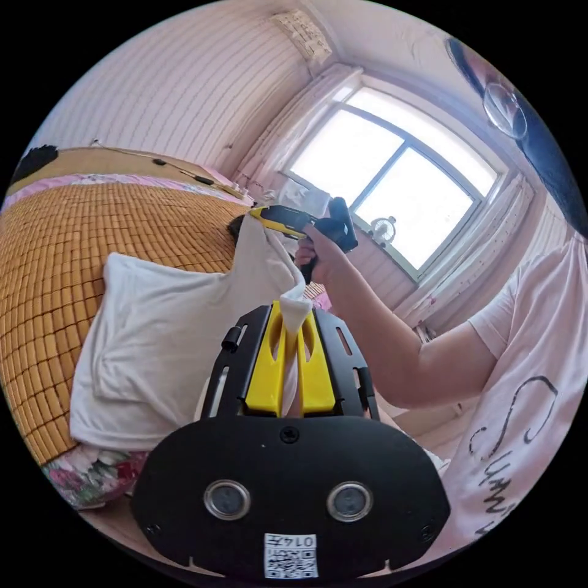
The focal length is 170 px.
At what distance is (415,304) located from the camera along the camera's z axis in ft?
4.461

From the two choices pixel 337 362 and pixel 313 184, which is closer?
pixel 337 362

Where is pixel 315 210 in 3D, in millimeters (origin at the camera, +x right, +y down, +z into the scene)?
(75, -354, 627)

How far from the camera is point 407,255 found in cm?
156.5

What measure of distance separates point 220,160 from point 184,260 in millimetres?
2020

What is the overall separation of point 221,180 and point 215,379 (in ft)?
5.724

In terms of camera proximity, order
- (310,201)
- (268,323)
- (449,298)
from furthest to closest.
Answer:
1. (449,298)
2. (310,201)
3. (268,323)

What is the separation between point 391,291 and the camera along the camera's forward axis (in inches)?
61.20

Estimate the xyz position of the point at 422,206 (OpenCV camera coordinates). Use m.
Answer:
(1.349, -1.003, 1.383)

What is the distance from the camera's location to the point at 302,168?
1.777 m

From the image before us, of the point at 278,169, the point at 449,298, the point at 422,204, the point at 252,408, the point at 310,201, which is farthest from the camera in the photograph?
the point at 278,169

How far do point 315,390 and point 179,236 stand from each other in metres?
0.548

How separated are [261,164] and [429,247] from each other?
6.937 feet

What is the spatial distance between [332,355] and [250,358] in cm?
3.9

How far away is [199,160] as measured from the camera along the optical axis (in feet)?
4.386

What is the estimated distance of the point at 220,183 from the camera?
1.127 m

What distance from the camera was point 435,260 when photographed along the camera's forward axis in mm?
1420

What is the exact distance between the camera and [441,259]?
1.376 m

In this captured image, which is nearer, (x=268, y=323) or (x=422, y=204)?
(x=268, y=323)

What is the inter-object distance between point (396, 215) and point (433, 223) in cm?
43.5

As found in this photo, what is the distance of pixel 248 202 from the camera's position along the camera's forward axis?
3.869 ft

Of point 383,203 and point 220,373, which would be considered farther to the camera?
point 383,203

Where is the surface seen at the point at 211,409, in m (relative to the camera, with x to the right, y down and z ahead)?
(-0.035, 0.044, 0.056)
